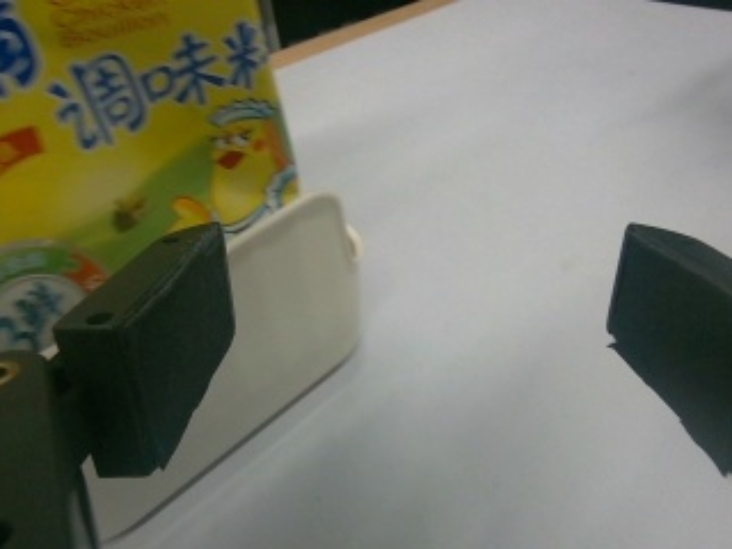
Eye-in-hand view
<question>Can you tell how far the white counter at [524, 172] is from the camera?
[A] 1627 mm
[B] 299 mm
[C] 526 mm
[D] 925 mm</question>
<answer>[B]</answer>
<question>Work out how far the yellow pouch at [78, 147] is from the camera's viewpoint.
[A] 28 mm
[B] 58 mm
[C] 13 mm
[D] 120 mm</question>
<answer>[D]</answer>
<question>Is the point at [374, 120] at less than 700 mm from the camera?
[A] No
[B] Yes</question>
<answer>[B]</answer>
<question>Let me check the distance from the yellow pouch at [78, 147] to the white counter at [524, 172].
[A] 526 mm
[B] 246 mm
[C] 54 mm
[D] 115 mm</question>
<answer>[B]</answer>
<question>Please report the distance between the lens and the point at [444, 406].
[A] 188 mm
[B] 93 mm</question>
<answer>[A]</answer>
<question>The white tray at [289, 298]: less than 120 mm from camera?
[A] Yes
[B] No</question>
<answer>[B]</answer>
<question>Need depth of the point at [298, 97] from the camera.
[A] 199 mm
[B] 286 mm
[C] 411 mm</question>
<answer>[C]</answer>
